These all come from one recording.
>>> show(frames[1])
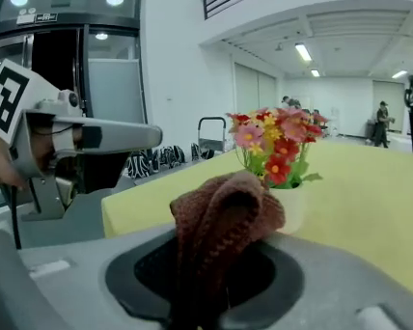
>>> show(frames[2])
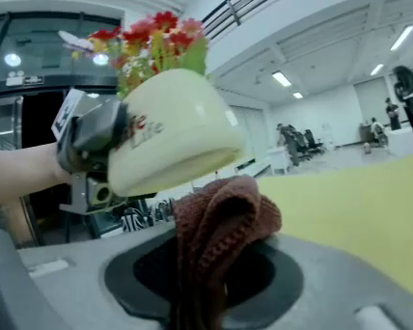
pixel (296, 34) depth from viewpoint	1.69 m
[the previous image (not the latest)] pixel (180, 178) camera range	0.42 m
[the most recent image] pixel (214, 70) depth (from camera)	2.26 m
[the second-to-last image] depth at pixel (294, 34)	2.09 m
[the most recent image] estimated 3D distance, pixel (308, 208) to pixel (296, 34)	2.92 m
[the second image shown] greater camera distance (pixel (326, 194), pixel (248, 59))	Pixel (248, 59)
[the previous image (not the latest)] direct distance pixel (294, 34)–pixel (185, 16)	2.33 m
